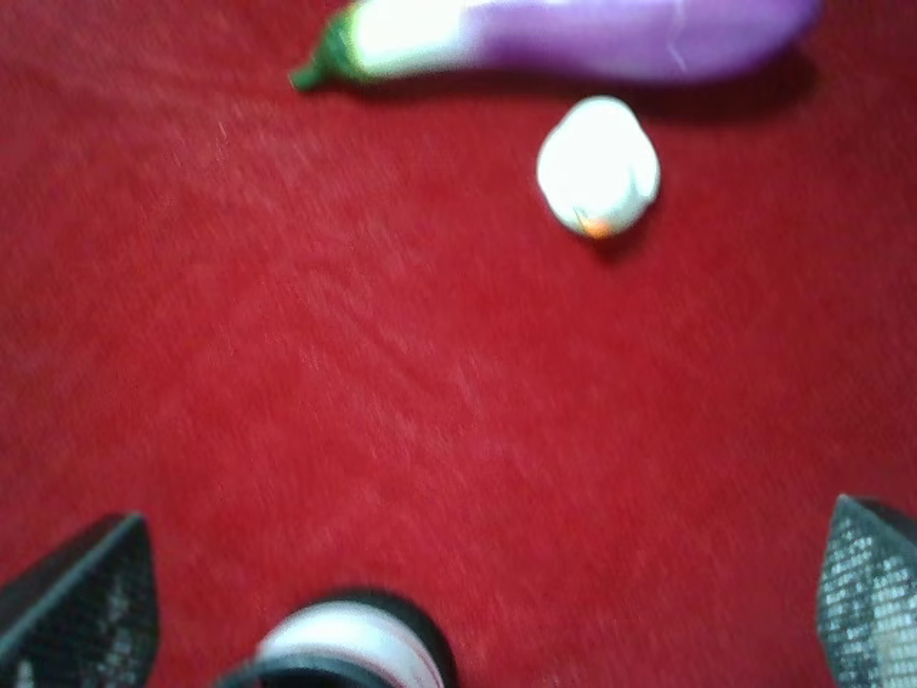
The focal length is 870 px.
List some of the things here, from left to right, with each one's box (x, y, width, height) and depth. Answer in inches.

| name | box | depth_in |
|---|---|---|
| black and white cup | [218, 588, 239, 100] | 11.9 |
| purple eggplant | [291, 0, 531, 90] | 12.5 |
| small white toy | [536, 96, 125, 143] | 12.8 |

